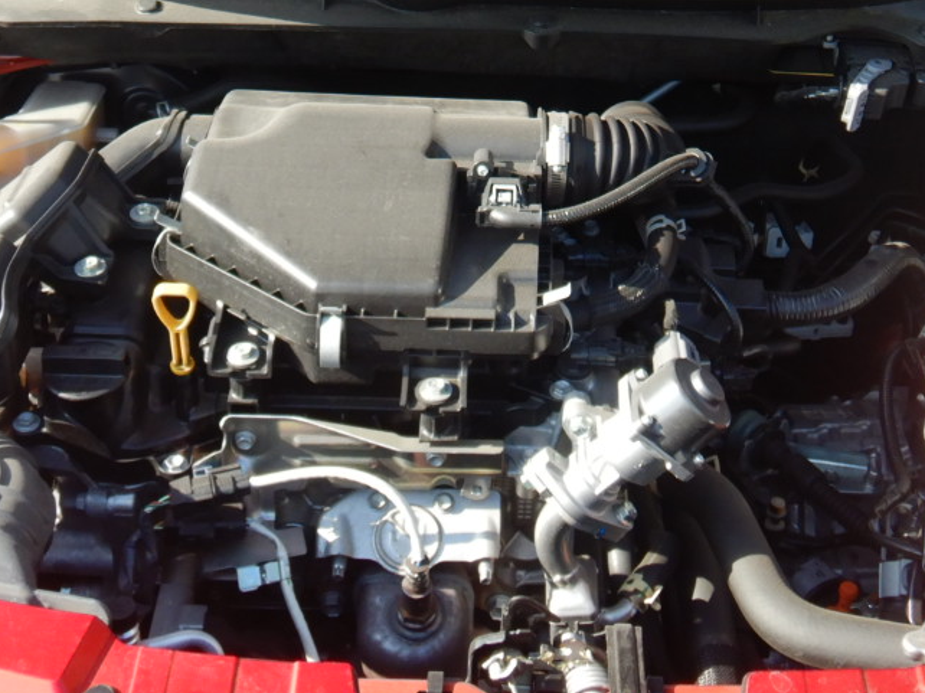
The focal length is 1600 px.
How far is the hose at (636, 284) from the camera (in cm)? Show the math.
Edge pixels: (679, 225), (577, 331)
Physical size ≈ 10.1 cm
Size in the image = √((679 - 577)² + (331 - 225)²) = 147 px
Distance = focal length · physical size / size in the image = 1600 · 10.1 / 147 = 109.9 cm
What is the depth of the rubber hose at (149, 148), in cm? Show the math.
Edge pixels: (110, 170), (188, 115)
Physical size ≈ 7.0 cm
Size in the image = √((188 - 110)² + (170 - 115)²) = 95 px
Distance = focal length · physical size / size in the image = 1600 · 7.0 / 95 = 117.9 cm
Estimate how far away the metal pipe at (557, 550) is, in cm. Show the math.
Edge pixels: (551, 504), (557, 585)
Physical size ≈ 5.3 cm
Size in the image = √((557 - 551)² + (585 - 504)²) = 81 px
Distance = focal length · physical size / size in the image = 1600 · 5.3 / 81 = 104.7 cm
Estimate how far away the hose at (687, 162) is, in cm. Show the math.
Edge pixels: (477, 207), (711, 174)
Physical size ≈ 16.7 cm
Size in the image = √((711 - 477)² + (207 - 174)²) = 236 px
Distance = focal length · physical size / size in the image = 1600 · 16.7 / 236 = 113.2 cm
